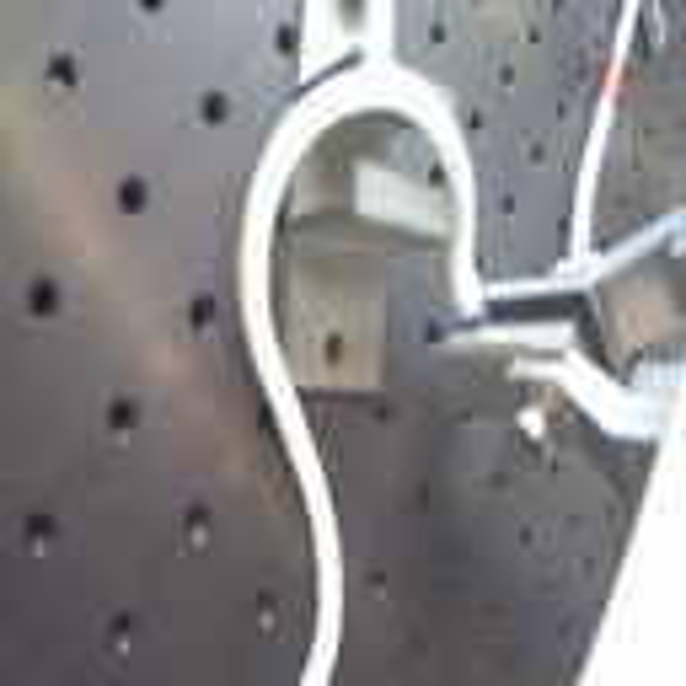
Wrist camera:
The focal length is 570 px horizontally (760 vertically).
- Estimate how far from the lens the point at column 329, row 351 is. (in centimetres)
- Approx. 14.3cm.
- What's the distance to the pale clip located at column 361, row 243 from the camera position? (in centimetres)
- Approx. 13.2cm.
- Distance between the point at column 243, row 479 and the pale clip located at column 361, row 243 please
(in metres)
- Approx. 0.049m.
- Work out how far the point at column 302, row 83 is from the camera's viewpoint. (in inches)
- Approx. 5.0in.
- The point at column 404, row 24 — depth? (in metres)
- Approx. 0.151m.
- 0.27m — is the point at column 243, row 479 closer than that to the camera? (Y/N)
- Y.
